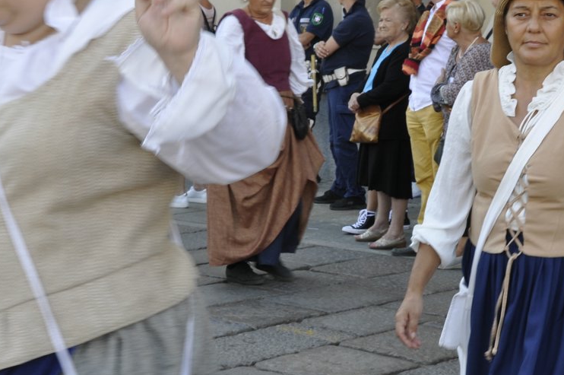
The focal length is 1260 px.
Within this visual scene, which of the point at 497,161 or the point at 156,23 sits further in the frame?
the point at 497,161

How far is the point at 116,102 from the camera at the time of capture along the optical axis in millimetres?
2108

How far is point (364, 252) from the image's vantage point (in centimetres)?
859

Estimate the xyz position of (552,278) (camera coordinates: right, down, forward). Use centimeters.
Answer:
(70, 23, 325)

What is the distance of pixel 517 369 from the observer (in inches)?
129

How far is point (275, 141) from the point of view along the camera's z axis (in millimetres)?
2186

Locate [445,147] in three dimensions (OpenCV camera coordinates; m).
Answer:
(0.45, -0.11, 3.49)

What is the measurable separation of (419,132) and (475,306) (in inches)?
197

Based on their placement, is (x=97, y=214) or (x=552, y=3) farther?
(x=552, y=3)

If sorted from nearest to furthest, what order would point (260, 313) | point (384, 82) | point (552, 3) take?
point (552, 3), point (260, 313), point (384, 82)

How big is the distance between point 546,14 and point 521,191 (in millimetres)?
479

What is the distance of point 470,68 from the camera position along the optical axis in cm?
746

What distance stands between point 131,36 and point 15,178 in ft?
1.00

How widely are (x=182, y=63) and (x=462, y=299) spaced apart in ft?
5.35

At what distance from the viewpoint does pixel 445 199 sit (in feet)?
11.4

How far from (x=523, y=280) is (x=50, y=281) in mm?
1558

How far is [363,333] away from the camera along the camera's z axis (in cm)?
627

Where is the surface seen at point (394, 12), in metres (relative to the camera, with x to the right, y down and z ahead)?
(0.78, -1.21, 8.74)

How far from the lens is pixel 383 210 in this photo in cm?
901

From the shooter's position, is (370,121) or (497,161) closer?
(497,161)

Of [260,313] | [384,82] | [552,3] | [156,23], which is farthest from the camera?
[384,82]

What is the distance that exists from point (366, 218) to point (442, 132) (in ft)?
4.32

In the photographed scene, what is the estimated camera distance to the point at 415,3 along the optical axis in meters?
9.65
